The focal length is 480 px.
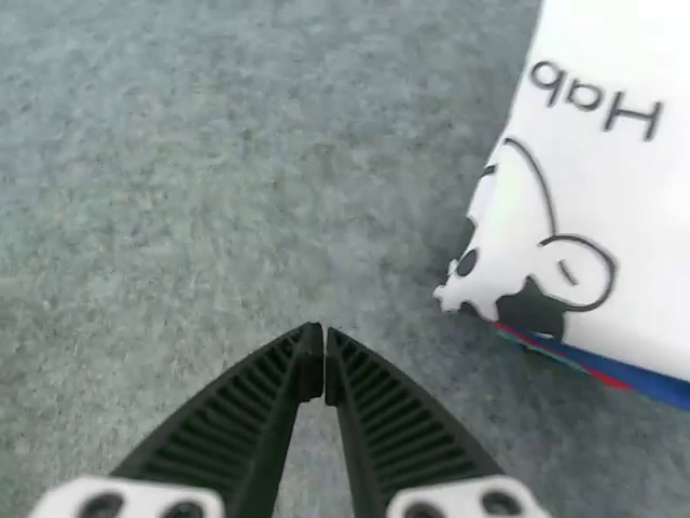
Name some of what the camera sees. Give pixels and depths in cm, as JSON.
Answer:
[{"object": "white printed shirt", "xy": [605, 226], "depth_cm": 16.4}]

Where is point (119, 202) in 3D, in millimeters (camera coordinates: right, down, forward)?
(-124, -30, 256)

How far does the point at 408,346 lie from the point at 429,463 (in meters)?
0.140

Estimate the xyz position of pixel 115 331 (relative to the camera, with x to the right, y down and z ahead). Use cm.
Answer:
(-11.7, 3.5, 23.8)

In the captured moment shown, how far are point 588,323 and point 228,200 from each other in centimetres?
17.8

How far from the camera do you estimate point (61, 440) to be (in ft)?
0.742

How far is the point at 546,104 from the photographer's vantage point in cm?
18.1

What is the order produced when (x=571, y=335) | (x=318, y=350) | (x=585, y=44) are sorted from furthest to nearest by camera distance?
(x=585, y=44) > (x=571, y=335) > (x=318, y=350)

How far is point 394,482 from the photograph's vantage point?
0.081 meters

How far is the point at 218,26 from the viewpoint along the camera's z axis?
0.281 metres

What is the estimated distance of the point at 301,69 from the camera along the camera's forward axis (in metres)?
0.269

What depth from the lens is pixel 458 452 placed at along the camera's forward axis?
89 mm

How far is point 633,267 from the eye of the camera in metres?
0.158

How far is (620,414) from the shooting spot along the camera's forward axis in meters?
0.210

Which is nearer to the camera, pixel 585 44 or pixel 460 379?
pixel 585 44

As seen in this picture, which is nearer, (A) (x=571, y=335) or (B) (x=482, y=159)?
(A) (x=571, y=335)

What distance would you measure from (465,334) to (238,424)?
5.90 inches

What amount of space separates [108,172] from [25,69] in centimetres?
9.2
